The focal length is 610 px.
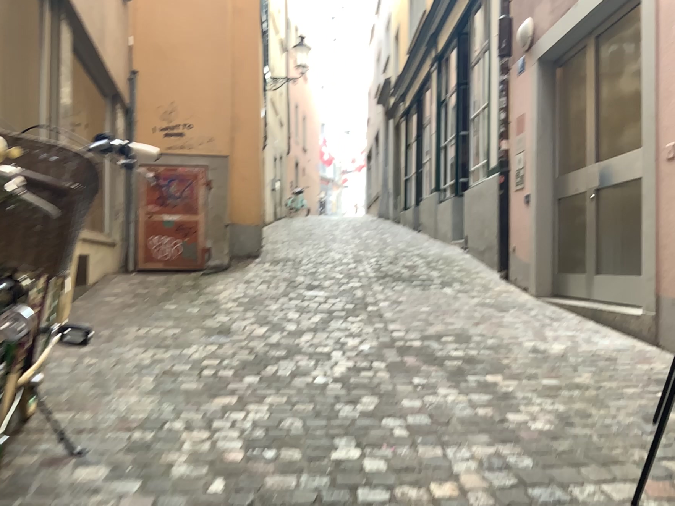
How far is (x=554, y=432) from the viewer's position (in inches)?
93.9

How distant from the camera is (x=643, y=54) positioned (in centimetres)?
391

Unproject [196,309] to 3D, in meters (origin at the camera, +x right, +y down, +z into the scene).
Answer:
(-1.09, 0.44, 4.72)

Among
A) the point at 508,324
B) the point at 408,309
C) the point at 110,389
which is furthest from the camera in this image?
the point at 408,309

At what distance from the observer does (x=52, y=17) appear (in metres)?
4.10

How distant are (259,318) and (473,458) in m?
2.55

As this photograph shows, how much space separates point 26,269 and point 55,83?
3317 mm

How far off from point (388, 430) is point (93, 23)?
13.6ft

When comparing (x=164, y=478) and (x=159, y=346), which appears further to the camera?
(x=159, y=346)

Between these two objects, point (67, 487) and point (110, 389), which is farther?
point (110, 389)

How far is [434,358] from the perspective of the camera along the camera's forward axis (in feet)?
11.5

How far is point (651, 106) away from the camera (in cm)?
376

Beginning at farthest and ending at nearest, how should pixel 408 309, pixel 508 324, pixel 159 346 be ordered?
pixel 408 309 → pixel 508 324 → pixel 159 346

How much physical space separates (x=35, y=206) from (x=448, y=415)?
1855 millimetres

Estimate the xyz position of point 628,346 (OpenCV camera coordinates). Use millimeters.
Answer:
(1757, 567, 3711)

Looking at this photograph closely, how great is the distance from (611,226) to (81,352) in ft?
11.9

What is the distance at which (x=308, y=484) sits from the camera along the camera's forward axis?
194cm

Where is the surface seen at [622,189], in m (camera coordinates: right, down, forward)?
(1.95, -0.43, 4.20)

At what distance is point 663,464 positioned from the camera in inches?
82.1

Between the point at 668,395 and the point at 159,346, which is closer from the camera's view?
the point at 668,395

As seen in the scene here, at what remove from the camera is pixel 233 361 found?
3.35 metres

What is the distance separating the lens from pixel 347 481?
1967mm

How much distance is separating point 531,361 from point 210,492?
6.98 ft
